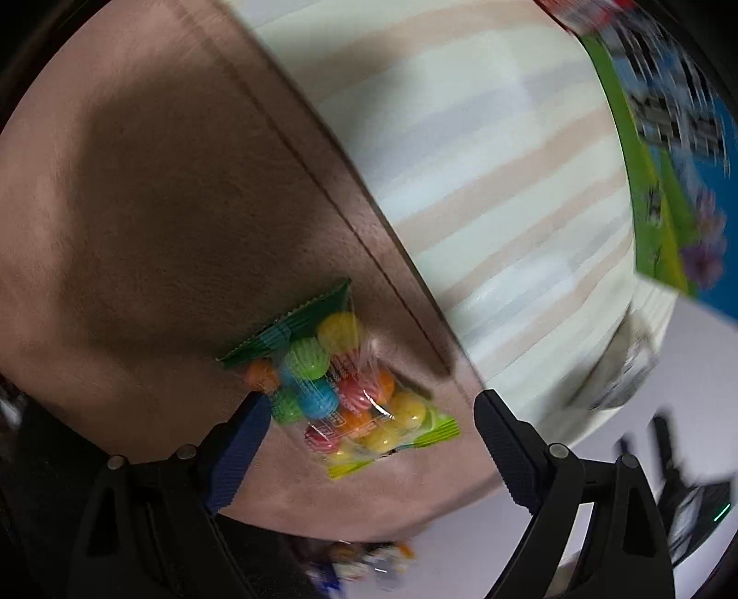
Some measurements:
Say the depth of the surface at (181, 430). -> 12.0 centimeters.
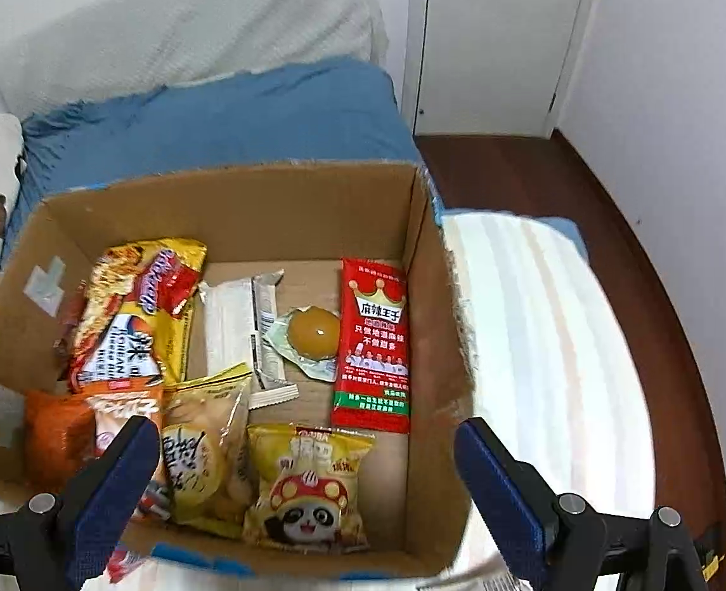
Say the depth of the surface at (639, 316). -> 135.6 centimeters.
